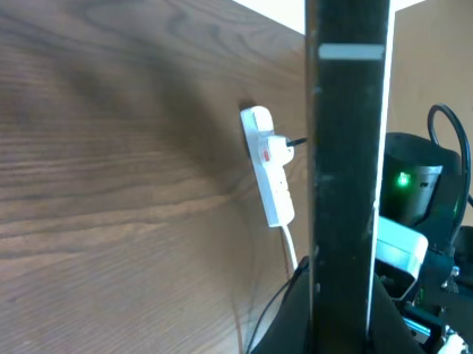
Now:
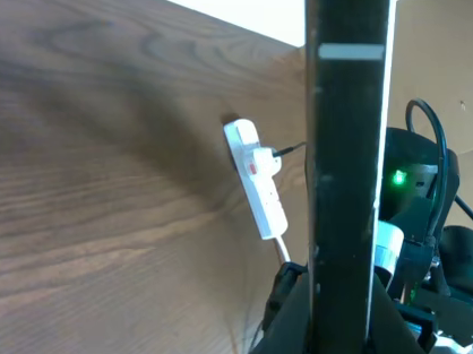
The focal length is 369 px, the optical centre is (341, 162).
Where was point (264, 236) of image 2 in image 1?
[271, 224]
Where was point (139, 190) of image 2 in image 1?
[157, 166]
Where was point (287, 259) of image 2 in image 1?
[292, 251]
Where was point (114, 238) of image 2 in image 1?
[131, 210]
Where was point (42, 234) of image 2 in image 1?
[64, 200]
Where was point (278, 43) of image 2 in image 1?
[297, 35]
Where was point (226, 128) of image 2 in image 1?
[243, 113]
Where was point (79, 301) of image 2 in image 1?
[94, 268]
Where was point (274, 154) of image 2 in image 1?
[287, 143]
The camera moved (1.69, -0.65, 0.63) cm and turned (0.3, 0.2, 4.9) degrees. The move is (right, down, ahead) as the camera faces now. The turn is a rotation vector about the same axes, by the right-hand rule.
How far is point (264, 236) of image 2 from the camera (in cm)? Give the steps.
Match in image 1: (271, 224)
Lens distortion: small
Without the rotation = (271, 224) rotated by (-0.3, -0.2, -4.9) degrees = (275, 232)
Shift in x = 275 - 264 = 11 px
Pixels from centre = 275 - 341 = -66 px
Depth = (focal length × move right - pixels from centre × move ahead) / shift = (369 × 1.69 - (-66) × 0.63) / 11 = (623.61 - (-41.58)) / 11 = 665.19 / 11 = 60.5 cm
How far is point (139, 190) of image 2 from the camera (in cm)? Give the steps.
Match in image 1: (157, 166)
Lens distortion: small
Without the rotation = (157, 166) rotated by (-0.3, -0.2, -4.9) degrees = (156, 184)
Shift in x = 156 - 139 = 17 px
Pixels from centre = 156 - 341 = -185 px
Depth = (focal length × move right - pixels from centre × move ahead) / shift = (369 × 1.69 - (-185) × 0.63) / 17 = (623.61 - (-116.55)) / 17 = 740.16 / 17 = 43.5 cm
